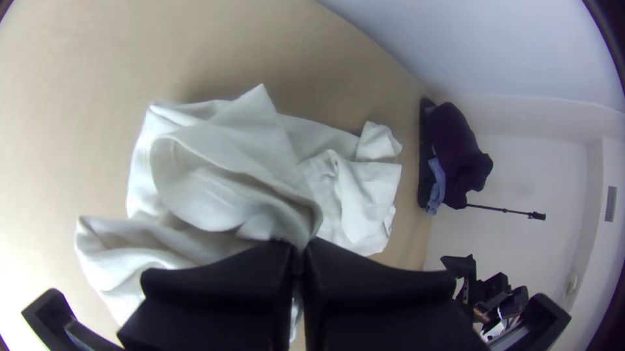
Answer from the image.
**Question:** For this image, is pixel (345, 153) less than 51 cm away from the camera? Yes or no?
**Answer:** Yes

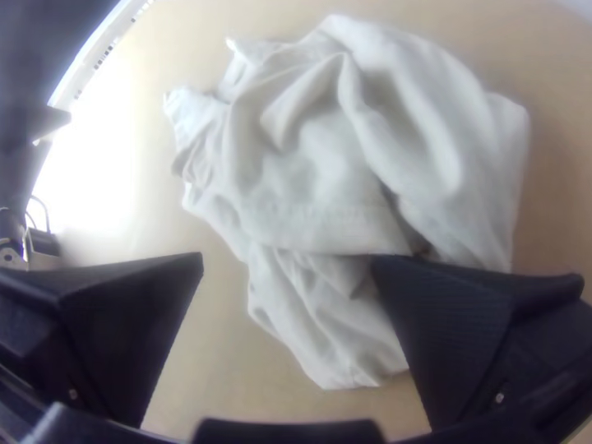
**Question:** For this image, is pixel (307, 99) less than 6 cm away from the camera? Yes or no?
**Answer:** No

